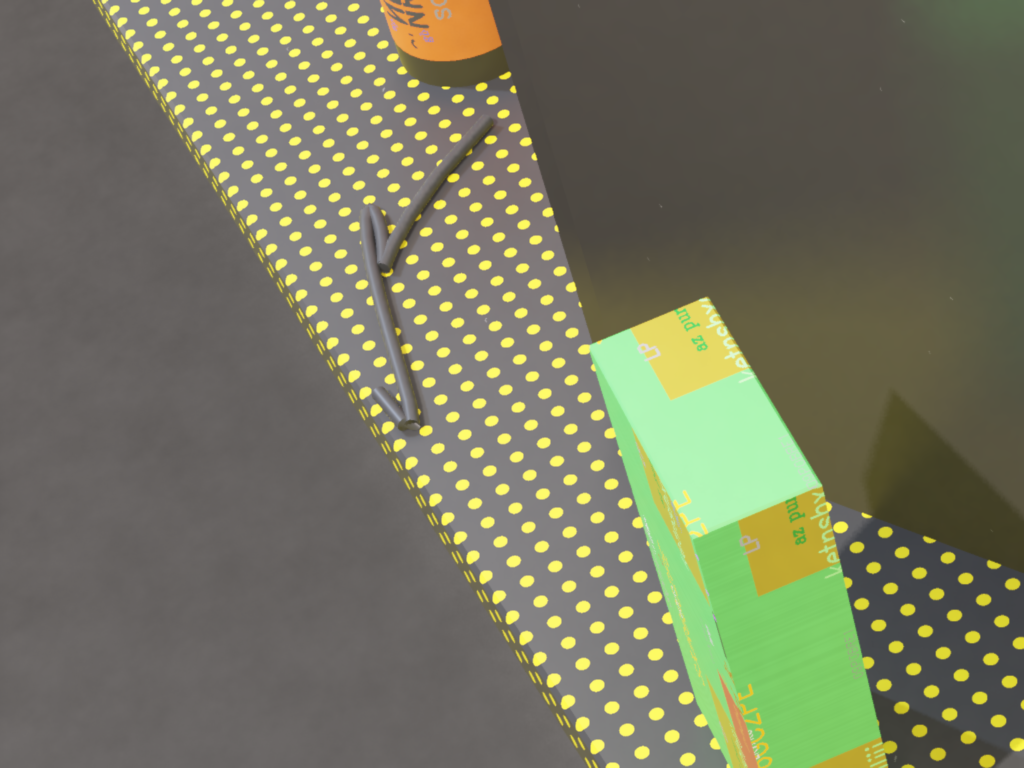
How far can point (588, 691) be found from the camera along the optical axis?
38.16 inches

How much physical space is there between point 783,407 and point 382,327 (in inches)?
7.92

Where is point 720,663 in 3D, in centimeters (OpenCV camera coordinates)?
(6.2, 8.3, 83.0)

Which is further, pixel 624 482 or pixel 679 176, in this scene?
pixel 624 482

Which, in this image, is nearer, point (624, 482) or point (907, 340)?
point (907, 340)

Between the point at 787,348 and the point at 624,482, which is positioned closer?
the point at 787,348

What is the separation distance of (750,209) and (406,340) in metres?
0.24

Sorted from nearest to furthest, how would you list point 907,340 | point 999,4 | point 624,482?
point 999,4
point 907,340
point 624,482

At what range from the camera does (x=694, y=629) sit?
864 mm

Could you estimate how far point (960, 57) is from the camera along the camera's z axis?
0.80 meters

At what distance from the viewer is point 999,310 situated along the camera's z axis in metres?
0.87

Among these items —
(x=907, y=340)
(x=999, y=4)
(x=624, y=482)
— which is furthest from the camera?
(x=624, y=482)

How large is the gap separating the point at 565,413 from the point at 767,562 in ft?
0.94

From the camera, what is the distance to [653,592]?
993mm

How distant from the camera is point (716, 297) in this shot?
3.139 ft

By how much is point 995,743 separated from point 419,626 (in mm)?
1233

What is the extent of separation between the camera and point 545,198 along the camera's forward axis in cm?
115.4

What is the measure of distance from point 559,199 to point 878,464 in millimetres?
144

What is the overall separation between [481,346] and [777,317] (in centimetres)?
18.9

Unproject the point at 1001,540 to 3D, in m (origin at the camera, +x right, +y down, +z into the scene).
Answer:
(0.166, 0.053, 0.955)

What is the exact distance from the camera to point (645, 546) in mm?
1009

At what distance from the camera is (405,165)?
1.19 m

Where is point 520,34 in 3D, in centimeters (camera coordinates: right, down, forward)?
(0.3, -11.4, 91.8)
